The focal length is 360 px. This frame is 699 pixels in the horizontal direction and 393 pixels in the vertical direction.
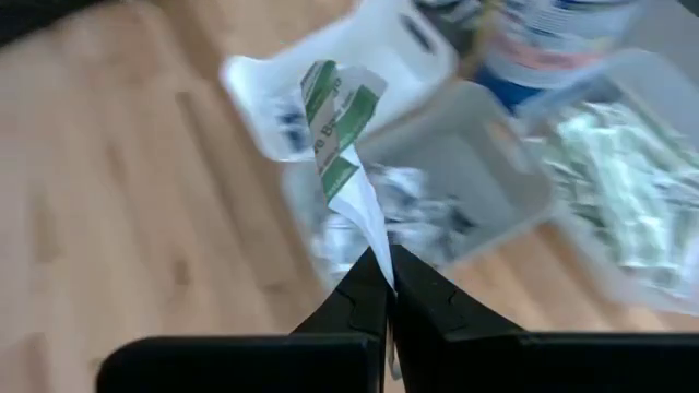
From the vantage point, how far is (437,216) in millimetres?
326

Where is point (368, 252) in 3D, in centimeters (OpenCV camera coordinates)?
(0.4, 1.6, 9.8)

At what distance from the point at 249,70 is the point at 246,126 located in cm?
7.1

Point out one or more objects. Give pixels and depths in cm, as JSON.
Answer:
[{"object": "green-and-white strip", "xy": [340, 114], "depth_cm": 9.7}]

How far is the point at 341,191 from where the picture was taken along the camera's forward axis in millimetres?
91

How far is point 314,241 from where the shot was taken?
0.303 meters

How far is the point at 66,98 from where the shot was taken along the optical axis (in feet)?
1.512

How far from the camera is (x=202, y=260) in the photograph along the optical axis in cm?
36.7

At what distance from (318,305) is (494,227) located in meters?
0.186

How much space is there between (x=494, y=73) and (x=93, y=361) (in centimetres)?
47.6

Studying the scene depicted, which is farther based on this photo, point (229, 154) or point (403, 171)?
point (229, 154)

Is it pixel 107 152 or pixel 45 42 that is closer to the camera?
pixel 107 152

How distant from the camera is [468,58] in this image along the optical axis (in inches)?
16.25

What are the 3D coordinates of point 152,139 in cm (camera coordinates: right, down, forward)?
(-24.6, -6.9, 42.5)

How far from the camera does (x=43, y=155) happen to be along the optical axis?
43.4 centimetres

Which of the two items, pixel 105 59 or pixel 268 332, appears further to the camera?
pixel 105 59

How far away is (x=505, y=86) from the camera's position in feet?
1.075

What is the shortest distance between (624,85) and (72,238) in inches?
23.37
